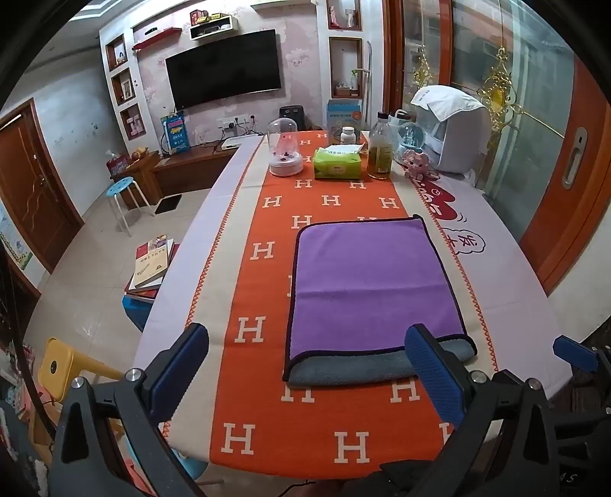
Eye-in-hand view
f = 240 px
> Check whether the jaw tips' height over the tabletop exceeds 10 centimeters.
Yes.
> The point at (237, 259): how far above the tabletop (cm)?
0.0 centimeters.
